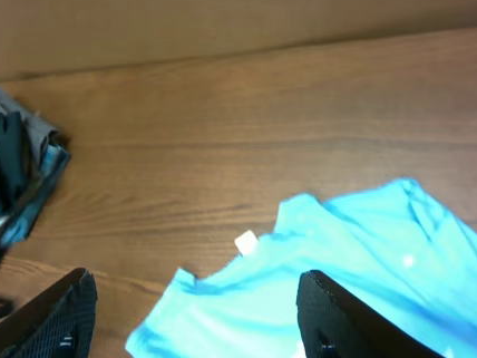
> Identify whether the blue cloth near 382,239 is left or right of the gripper in the image.
Right, judging by the image.
> What's the depth to the blue cloth near 382,239, in millimeters?
414 mm from the camera.
